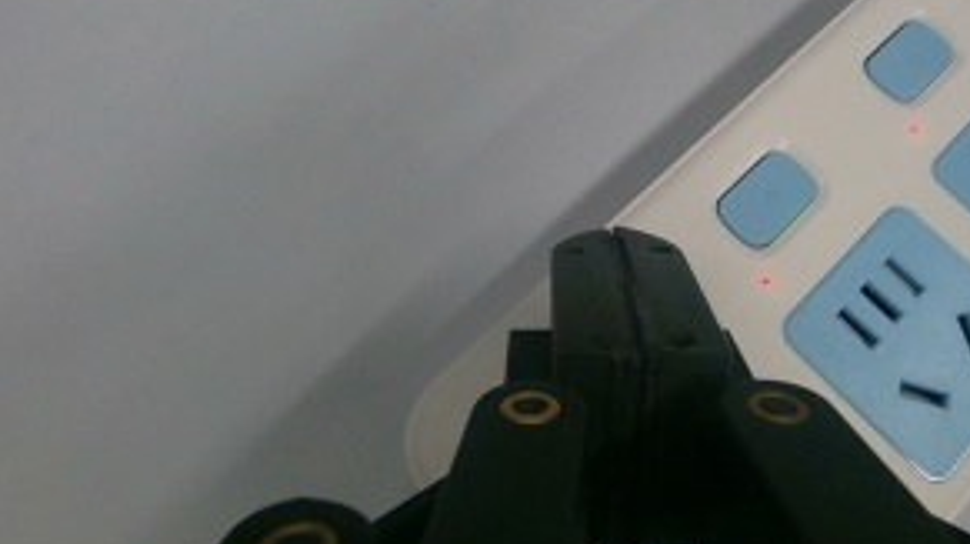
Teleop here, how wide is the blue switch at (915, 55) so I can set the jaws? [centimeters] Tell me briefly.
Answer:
For the blue switch at (915, 55), the width is 1.2 cm.
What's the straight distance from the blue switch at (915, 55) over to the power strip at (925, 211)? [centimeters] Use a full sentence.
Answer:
The blue switch at (915, 55) and the power strip at (925, 211) sit about 3.2 cm from each other.
